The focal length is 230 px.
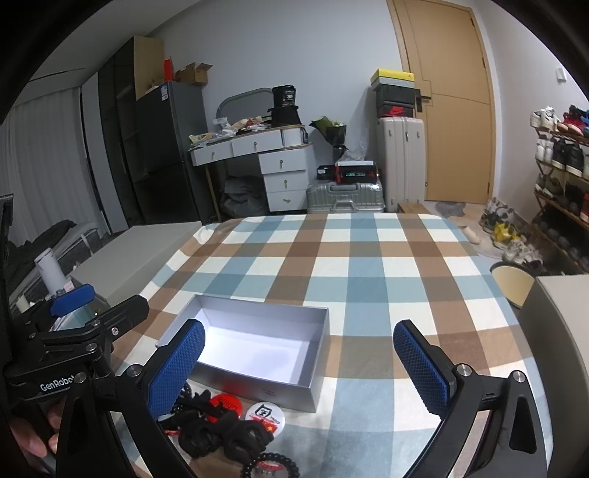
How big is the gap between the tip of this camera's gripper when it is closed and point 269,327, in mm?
159

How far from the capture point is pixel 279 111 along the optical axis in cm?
134.7

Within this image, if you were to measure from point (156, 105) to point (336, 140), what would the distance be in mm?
1584

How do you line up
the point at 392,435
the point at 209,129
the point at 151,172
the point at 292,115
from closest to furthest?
1. the point at 392,435
2. the point at 292,115
3. the point at 151,172
4. the point at 209,129

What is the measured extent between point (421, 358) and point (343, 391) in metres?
0.17

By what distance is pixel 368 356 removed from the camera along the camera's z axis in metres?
0.24

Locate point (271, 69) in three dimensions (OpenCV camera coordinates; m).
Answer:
(-0.259, -1.615, 1.460)

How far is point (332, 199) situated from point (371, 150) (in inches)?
30.83

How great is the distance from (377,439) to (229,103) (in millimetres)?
2276

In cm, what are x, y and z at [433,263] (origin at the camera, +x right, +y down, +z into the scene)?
(24.2, 1.4, 36.8)

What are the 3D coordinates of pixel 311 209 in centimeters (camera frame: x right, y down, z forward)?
(6.3, -28.9, 138.6)

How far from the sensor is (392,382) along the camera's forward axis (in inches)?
8.00

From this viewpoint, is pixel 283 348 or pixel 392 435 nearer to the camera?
pixel 392 435

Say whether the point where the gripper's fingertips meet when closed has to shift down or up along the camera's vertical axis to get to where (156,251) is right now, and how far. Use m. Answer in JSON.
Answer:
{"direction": "up", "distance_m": 0.046}

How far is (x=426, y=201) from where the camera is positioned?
1806 millimetres

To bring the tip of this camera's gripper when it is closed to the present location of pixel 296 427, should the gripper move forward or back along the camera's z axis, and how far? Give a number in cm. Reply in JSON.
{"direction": "forward", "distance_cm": 4.7}

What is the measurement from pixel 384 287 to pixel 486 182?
2.14 meters

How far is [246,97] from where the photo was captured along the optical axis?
5.258ft

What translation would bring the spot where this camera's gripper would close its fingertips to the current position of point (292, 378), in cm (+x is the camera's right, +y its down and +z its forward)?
(-1.1, 10.0, 9.9)

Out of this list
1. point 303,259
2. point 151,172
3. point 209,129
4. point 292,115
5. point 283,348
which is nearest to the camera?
point 283,348

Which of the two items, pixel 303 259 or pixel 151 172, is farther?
pixel 151 172

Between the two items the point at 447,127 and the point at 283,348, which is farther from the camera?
the point at 447,127

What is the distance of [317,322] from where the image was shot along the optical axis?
0.815 feet

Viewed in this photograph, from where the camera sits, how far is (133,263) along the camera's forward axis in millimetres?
437

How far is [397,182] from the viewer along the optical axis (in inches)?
52.80

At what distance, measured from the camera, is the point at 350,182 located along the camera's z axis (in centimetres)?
125.6

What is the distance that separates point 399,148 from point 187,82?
6.368ft
